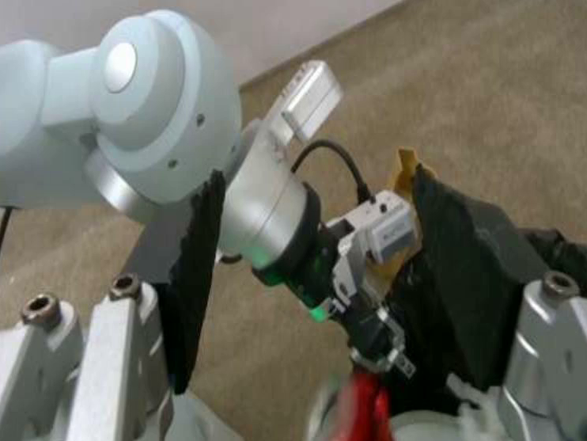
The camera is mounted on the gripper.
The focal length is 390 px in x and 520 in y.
pixel (399, 52) to pixel (209, 363) depth separation (millimeters): 248
nearer of pixel (537, 66) and pixel (215, 347): pixel (215, 347)
which farther pixel (529, 112) or pixel (301, 5): pixel (301, 5)
range to pixel (480, 45) (millimeters): 841
